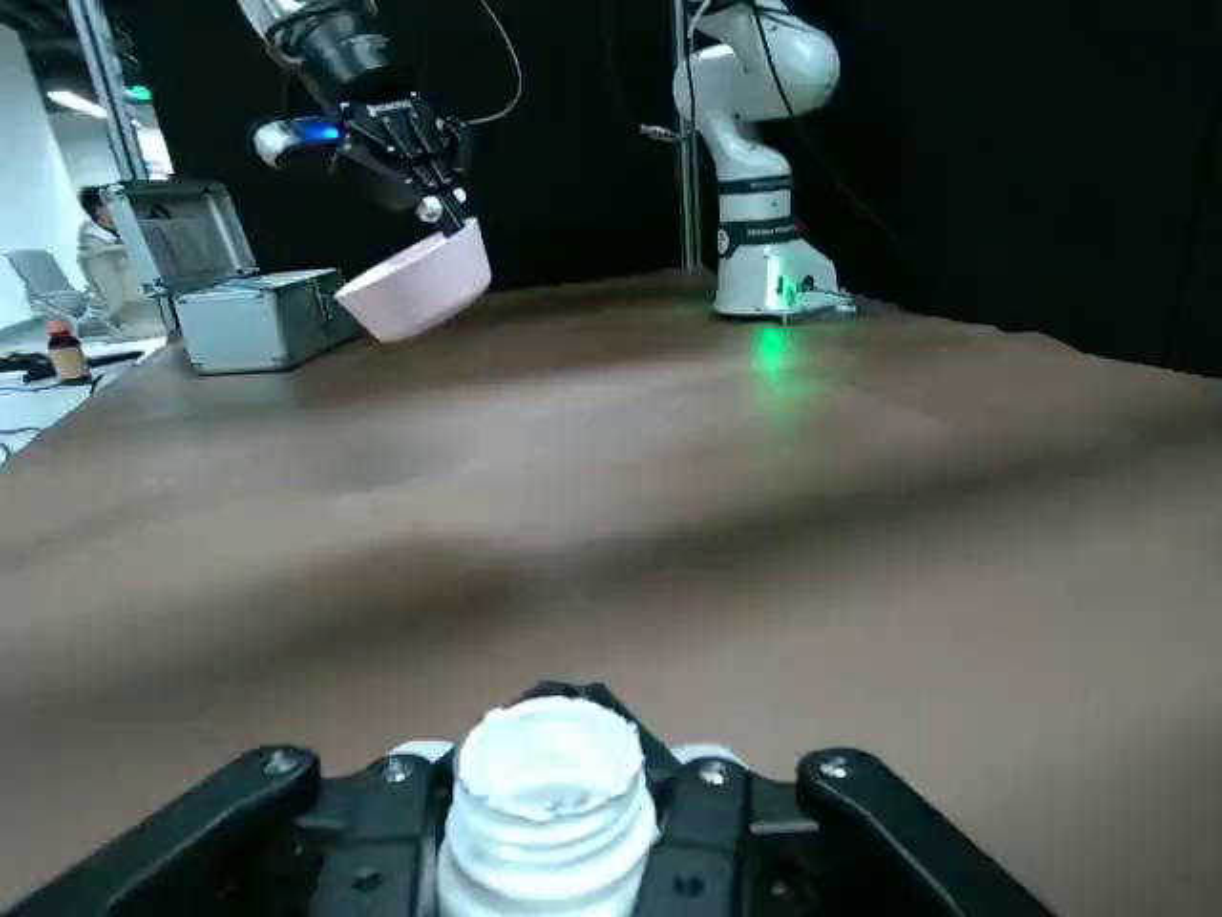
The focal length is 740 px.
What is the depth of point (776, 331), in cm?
106.3
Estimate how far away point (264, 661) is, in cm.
40.3
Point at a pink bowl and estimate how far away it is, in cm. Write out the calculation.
Location: (434, 277)
Endpoints: (358, 320), (484, 252)
Apparent size = √((484 − 358)² + (320 − 252)²) = 143 px
True size ≈ 9.6 cm
Depth = focal length × true size / apparent size = 740 × 9.6 / 143 = 49.7 cm
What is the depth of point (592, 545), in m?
0.50
